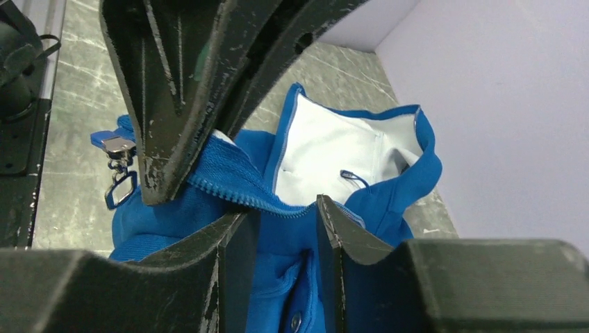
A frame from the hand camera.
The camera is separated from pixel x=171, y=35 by 11 centimeters.
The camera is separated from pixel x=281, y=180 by 48 centimeters.
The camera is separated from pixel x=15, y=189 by 35 centimeters.
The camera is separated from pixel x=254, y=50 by 11 centimeters.
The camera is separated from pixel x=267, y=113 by 57 centimeters.
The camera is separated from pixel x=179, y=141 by 10 centimeters.
